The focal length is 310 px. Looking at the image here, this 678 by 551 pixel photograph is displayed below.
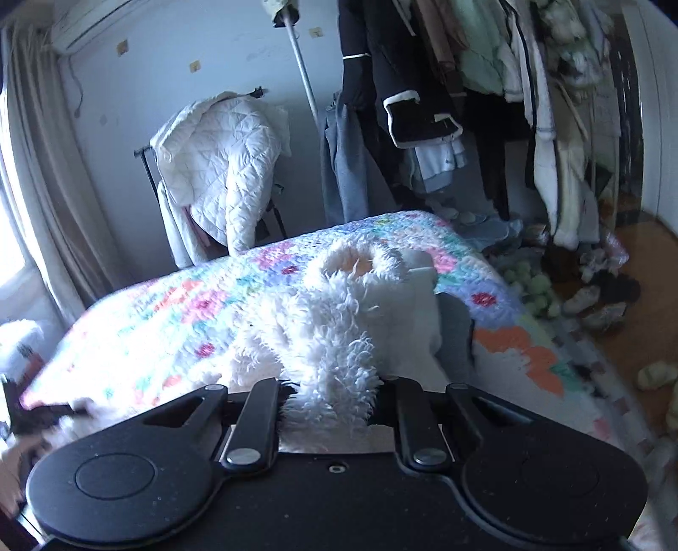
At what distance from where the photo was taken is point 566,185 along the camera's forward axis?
113.2cm

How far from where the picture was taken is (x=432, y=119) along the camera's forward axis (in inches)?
39.72

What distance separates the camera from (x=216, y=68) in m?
1.19

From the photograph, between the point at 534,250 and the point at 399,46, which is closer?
the point at 399,46

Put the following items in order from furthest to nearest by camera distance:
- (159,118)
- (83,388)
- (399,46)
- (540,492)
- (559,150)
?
1. (159,118)
2. (559,150)
3. (399,46)
4. (83,388)
5. (540,492)

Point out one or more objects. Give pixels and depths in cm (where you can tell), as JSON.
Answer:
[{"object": "crowded clothes rail", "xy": [487, 85], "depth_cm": 96.0}, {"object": "white quilted jacket", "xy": [220, 170], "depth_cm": 114.7}, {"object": "curtain", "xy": [38, 191]}]

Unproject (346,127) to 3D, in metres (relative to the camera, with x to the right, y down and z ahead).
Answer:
(0.042, -0.627, 1.063)

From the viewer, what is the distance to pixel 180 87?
1221 mm

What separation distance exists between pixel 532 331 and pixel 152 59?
196.7 cm

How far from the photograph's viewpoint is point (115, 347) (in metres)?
0.76

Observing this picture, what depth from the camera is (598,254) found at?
1.30 m

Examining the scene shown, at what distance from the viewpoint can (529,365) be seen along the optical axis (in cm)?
37.9

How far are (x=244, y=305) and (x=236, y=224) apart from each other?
496 mm

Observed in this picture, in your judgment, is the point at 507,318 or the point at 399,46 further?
the point at 399,46

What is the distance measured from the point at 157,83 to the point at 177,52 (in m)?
0.20

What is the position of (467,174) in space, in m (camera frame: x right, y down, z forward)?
(0.621, -0.571, 1.319)

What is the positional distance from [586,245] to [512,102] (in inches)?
35.61

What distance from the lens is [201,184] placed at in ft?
3.87
